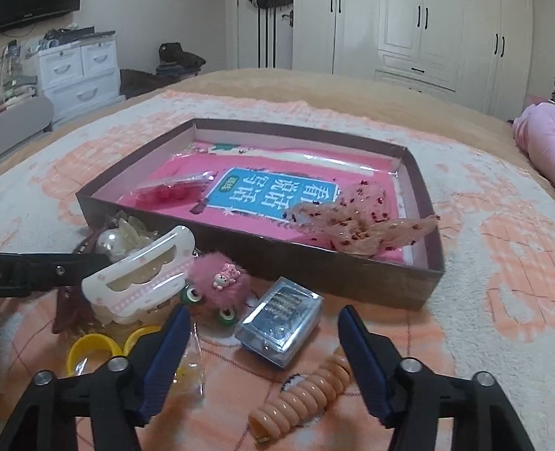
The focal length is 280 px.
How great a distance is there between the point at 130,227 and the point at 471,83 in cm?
284.5

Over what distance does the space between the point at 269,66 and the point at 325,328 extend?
3.36 meters

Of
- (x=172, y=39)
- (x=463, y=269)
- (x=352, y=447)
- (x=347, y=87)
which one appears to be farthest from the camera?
(x=172, y=39)

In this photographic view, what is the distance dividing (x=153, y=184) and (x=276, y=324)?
0.18 m

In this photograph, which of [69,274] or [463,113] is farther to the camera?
[463,113]

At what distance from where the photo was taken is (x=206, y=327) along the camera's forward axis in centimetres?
15.2

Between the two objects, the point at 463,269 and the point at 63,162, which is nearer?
the point at 463,269

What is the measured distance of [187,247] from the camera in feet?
0.54

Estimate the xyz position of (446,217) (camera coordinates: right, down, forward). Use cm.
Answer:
(17.9, -1.0, 25.3)

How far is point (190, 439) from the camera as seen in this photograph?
0.09 meters

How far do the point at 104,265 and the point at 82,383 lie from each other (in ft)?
0.33

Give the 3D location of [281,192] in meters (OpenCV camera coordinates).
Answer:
(0.004, -0.032, 0.270)

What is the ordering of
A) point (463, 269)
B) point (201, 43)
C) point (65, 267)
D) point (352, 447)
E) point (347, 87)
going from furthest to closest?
point (201, 43) → point (347, 87) → point (463, 269) → point (65, 267) → point (352, 447)

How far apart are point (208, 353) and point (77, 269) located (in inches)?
3.50

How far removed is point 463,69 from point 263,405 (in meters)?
2.84

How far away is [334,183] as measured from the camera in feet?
0.96

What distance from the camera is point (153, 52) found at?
1868mm

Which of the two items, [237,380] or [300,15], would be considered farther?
[300,15]

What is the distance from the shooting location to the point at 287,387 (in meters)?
0.12

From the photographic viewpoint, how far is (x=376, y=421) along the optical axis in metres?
0.10

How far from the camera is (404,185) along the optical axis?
0.29 meters

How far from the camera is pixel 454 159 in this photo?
400 mm

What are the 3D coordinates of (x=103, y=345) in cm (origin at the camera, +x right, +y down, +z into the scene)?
(-9.4, 6.4, 11.7)
